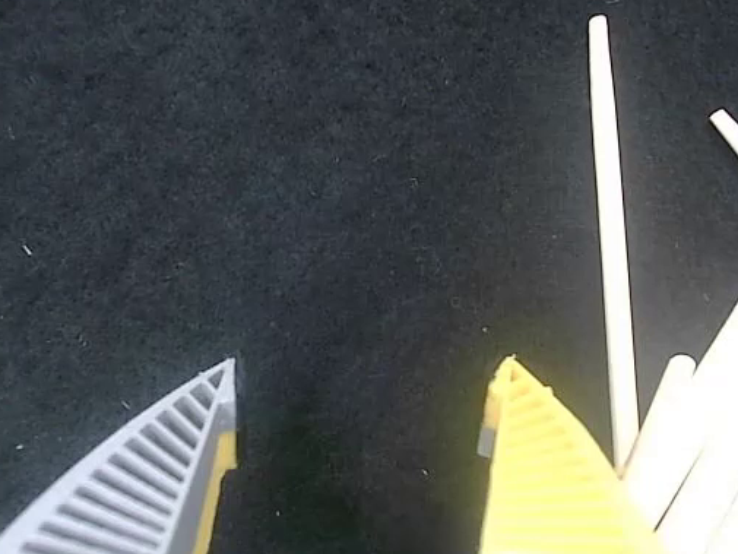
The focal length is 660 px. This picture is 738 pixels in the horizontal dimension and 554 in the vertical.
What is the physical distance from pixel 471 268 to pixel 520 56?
0.205ft

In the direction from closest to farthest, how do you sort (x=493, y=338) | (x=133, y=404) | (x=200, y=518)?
(x=200, y=518), (x=133, y=404), (x=493, y=338)

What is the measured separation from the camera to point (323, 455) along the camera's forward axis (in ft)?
0.492

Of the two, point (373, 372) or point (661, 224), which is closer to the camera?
point (373, 372)

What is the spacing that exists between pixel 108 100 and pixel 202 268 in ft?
0.154

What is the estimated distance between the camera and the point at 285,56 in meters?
0.170

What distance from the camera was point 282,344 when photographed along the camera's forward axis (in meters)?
0.153

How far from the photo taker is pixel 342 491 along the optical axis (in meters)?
0.149

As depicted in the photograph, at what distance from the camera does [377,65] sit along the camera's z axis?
17.5 cm

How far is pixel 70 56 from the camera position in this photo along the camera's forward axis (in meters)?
0.156

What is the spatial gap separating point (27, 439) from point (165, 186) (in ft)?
0.209

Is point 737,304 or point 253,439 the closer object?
point 253,439

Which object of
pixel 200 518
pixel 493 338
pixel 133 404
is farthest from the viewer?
pixel 493 338

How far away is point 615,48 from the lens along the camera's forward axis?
19.5 centimetres

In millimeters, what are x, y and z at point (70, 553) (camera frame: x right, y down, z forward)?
(-36, 33, 77)

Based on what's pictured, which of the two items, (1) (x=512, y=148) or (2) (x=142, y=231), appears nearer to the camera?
(2) (x=142, y=231)

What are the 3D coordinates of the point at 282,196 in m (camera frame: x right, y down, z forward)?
(-0.021, -0.020, 0.161)

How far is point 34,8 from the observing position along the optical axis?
0.515ft

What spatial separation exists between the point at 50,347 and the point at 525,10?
5.97 inches

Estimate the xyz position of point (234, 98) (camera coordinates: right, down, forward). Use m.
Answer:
(-0.033, -0.044, 0.164)

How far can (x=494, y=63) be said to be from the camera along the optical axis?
184 millimetres

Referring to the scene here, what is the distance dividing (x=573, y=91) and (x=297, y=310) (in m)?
0.098

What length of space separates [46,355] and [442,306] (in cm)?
9.2
